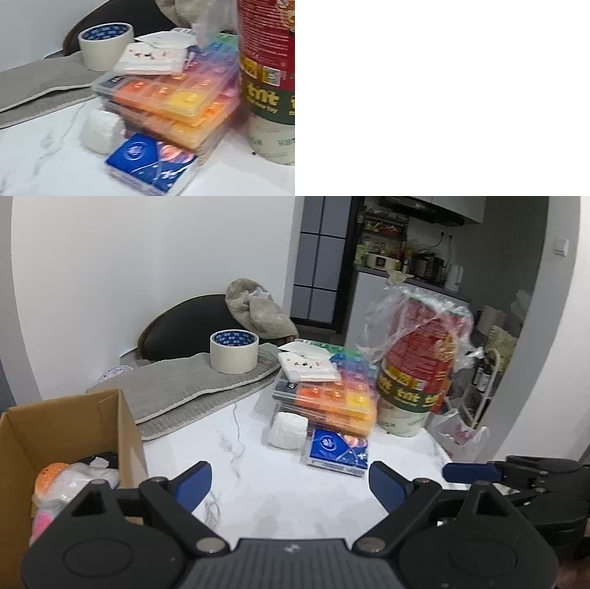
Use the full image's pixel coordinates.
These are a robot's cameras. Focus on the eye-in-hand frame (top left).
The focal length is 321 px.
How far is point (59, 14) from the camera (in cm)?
96.6
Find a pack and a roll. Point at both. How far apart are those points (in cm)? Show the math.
Pack: pixel (152, 165), depth: about 28.1 cm
Roll: pixel (101, 130), depth: about 31.8 cm
Difference across the image: about 5.5 cm
Depth difference = 31.8 - 28.1 = 3.7 cm
Straight-line distance = sqrt(difference across the image^2 + depth difference^2) = sqrt(5.5^2 + 3.7^2) = 6.6 cm
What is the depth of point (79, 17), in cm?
103.2
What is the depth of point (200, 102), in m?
0.278
